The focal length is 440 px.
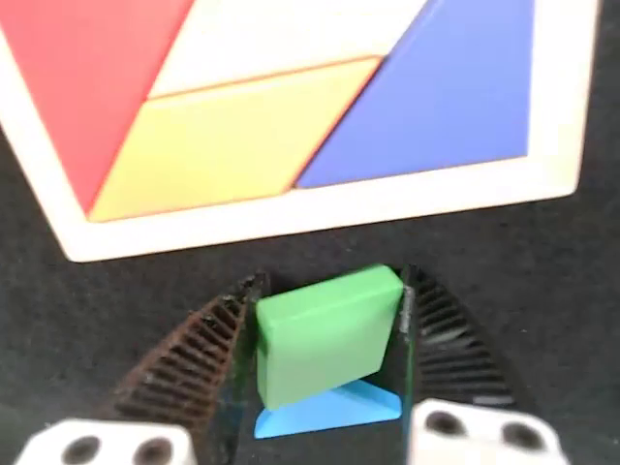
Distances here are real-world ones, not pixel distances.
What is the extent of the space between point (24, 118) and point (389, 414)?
129 millimetres

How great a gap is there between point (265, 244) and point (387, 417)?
6.8 cm

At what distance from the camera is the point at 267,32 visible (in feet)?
0.301

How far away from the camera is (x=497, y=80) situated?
0.095 meters

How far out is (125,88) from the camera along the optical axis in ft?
0.318

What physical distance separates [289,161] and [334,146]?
11 millimetres

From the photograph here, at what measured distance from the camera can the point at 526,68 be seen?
9.3 centimetres

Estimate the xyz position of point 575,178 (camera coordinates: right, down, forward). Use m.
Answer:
(0.065, -0.011, 0.105)

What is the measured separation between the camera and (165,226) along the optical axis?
113mm

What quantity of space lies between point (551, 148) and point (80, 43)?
0.106 meters

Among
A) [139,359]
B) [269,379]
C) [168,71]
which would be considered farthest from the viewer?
[139,359]

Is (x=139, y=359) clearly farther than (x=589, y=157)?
Yes

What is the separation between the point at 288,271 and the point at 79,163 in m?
0.059

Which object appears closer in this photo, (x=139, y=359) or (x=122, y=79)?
(x=122, y=79)

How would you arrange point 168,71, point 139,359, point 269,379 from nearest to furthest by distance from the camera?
1. point 168,71
2. point 269,379
3. point 139,359

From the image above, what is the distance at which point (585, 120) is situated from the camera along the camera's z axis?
0.331 feet

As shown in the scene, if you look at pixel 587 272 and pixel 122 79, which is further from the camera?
pixel 587 272

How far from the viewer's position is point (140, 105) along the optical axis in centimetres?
9.8

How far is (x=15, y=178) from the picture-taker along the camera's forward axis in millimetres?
115

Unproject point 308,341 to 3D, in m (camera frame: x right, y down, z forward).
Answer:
(0.001, 0.029, 0.111)

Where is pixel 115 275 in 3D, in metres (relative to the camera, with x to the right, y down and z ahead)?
(-0.054, 0.014, 0.128)

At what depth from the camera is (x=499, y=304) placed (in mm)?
126

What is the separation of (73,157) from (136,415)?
0.062 metres
